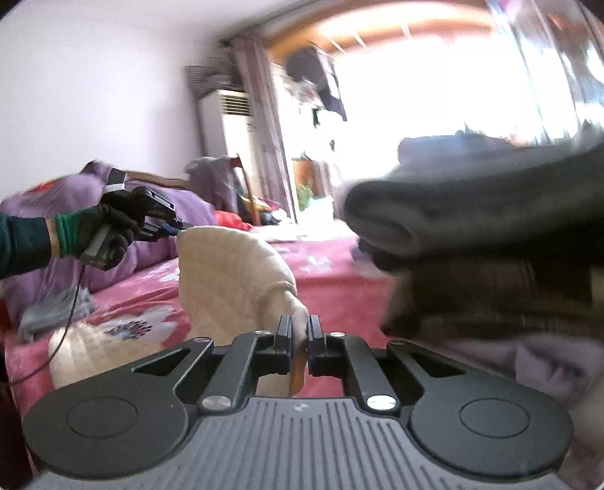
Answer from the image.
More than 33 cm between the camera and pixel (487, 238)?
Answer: nope
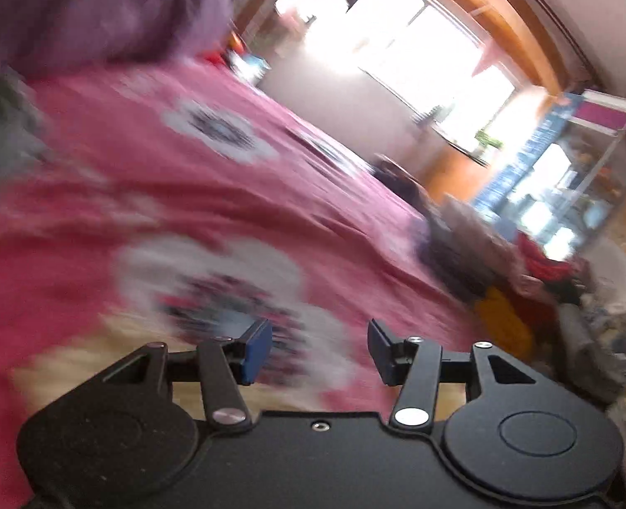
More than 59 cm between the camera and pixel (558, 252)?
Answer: yep
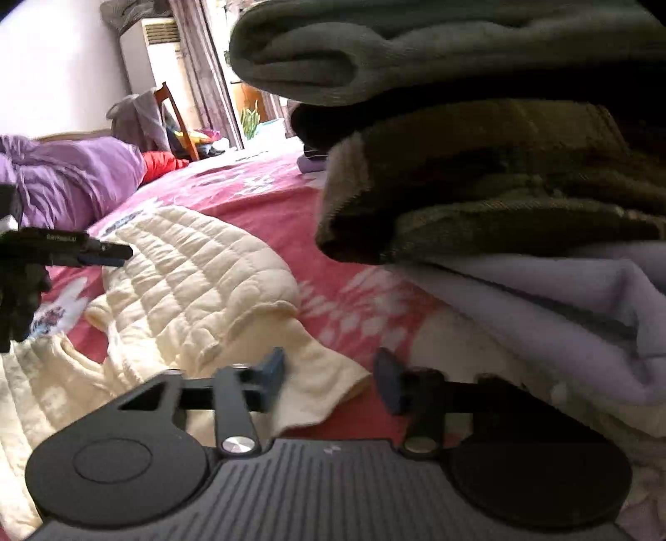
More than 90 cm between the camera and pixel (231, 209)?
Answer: nope
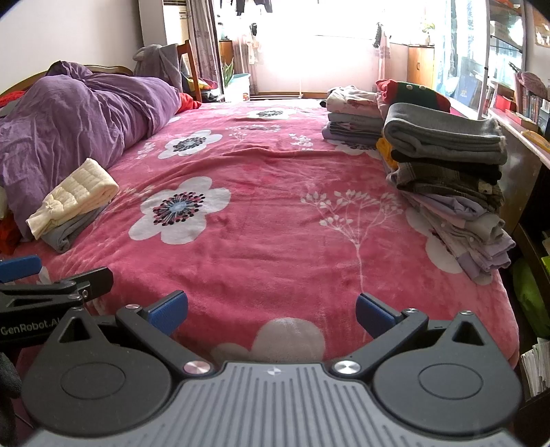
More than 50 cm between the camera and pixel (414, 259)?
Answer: nope
